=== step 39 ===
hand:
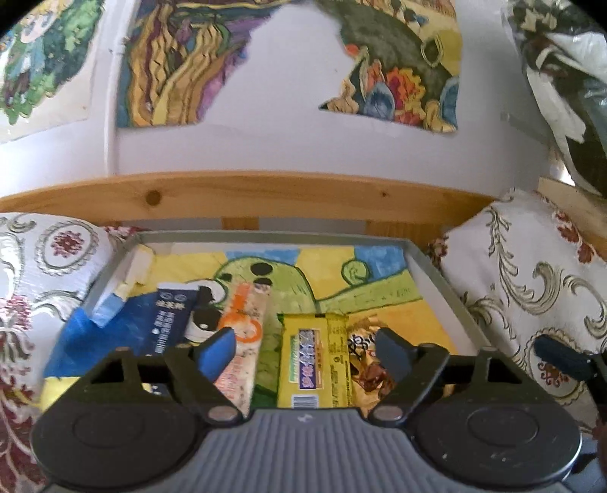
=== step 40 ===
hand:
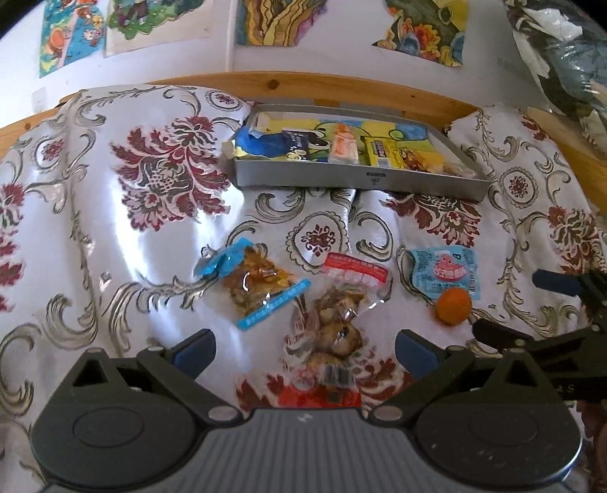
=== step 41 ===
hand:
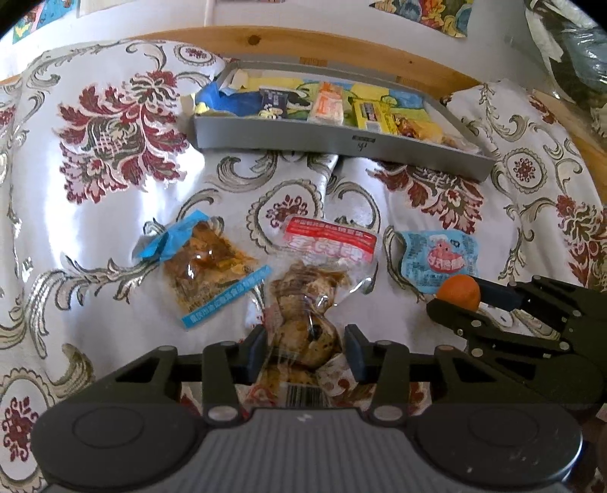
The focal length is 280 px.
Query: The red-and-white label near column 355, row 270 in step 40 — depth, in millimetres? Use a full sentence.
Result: The estimated depth of the red-and-white label near column 355, row 270 in step 40 from the camera is 248 mm.
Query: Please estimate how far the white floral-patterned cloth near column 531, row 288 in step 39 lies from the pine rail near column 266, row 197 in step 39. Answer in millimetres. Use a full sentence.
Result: The distance of the white floral-patterned cloth near column 531, row 288 in step 39 from the pine rail near column 266, row 197 in step 39 is about 317 mm.
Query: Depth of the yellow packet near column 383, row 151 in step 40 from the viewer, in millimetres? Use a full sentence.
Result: The z-distance from the camera to the yellow packet near column 383, row 151 in step 40 is 364 mm.
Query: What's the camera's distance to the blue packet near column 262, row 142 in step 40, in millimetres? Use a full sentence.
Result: The camera is separated from the blue packet near column 262, row 142 in step 40 by 401 mm.
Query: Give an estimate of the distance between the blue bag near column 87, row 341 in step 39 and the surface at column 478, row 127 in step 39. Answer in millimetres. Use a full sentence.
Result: Between the blue bag near column 87, row 341 in step 39 and the surface at column 478, row 127 in step 39, the distance is 616 mm.
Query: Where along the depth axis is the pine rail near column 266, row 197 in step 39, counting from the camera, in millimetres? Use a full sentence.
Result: Relative to the camera, the pine rail near column 266, row 197 in step 39 sits at a depth of 318 mm.
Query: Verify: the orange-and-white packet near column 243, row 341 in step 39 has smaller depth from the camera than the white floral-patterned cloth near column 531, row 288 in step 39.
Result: yes
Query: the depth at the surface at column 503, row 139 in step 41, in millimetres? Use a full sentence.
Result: The surface at column 503, row 139 in step 41 is at a depth of 326 mm.
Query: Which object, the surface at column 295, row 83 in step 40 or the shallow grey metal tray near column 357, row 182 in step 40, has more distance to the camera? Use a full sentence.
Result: For the surface at column 295, row 83 in step 40 versus the shallow grey metal tray near column 357, row 182 in step 40, the deeper object is the surface at column 295, row 83 in step 40.
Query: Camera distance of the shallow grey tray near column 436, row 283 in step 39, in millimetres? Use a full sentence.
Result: Along the camera's viewing axis, the shallow grey tray near column 436, row 283 in step 39 is 286 mm out.
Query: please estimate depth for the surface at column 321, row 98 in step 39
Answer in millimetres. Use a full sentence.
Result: The z-distance from the camera to the surface at column 321, row 98 in step 39 is 339 mm.
